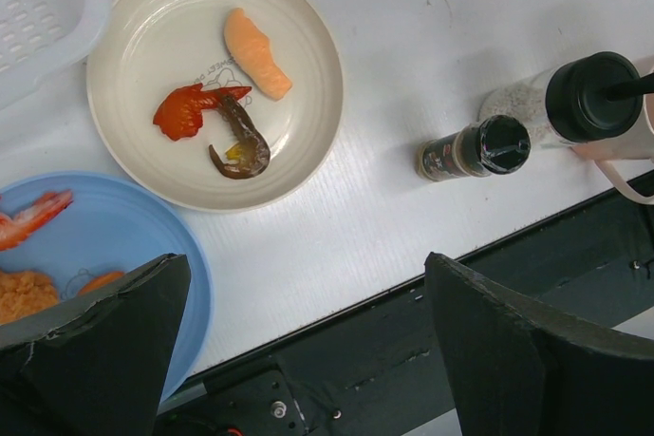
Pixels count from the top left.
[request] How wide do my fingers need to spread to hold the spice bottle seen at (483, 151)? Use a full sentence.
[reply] The breadth of the spice bottle seen at (483, 151) is about 3.7 centimetres.
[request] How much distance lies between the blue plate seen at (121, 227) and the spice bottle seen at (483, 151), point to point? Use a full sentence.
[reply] The distance from the blue plate seen at (121, 227) to the spice bottle seen at (483, 151) is 27.9 centimetres.
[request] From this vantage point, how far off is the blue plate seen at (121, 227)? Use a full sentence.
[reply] The distance from the camera to the blue plate seen at (121, 227) is 33.0 centimetres.
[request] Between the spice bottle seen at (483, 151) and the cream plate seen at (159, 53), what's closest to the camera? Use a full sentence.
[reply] In this photo, of the spice bottle seen at (483, 151) and the cream plate seen at (159, 53), the one closer to the camera is the spice bottle.
